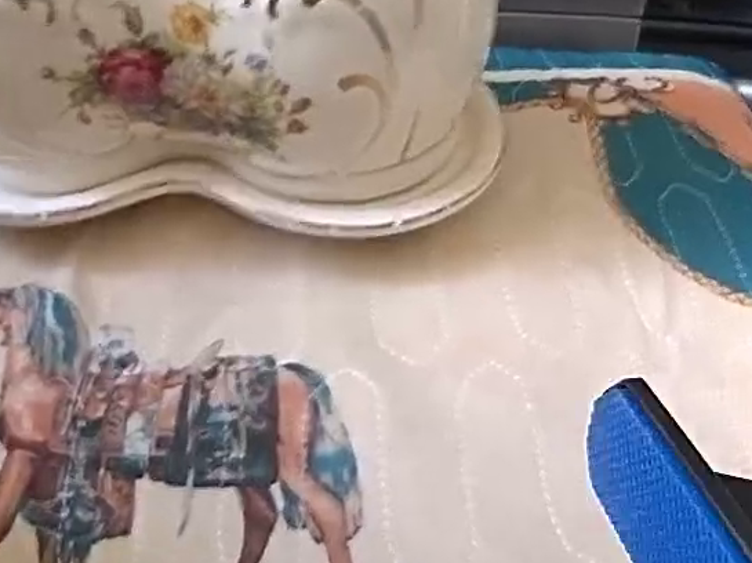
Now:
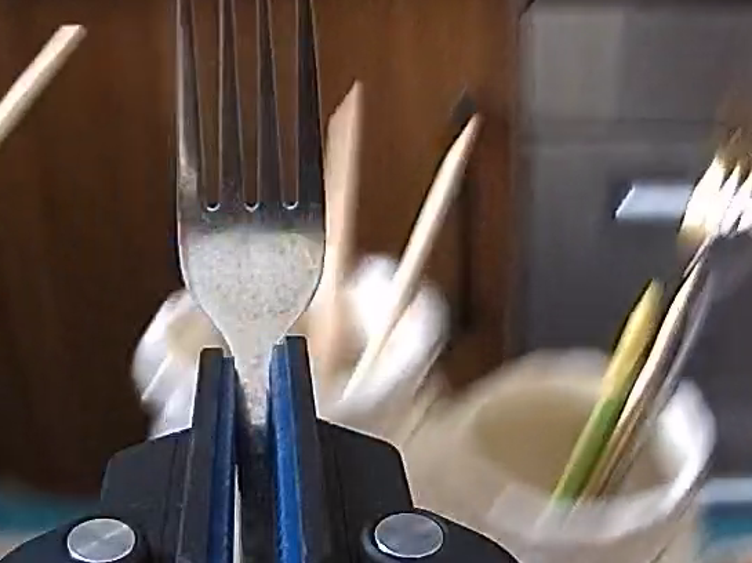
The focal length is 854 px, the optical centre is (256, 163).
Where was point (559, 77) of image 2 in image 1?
out of view
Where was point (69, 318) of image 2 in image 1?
out of view
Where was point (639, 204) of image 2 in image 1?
out of view
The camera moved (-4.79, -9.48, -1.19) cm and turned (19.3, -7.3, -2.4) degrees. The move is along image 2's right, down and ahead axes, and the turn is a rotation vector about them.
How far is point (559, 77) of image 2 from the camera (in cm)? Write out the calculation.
Match in image 1: out of view, so can't triangulate
Depth by eye ≈ 46.9 cm
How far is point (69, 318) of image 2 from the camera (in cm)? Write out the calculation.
Match in image 1: out of view, so can't triangulate
Depth by eye ≈ 60.1 cm
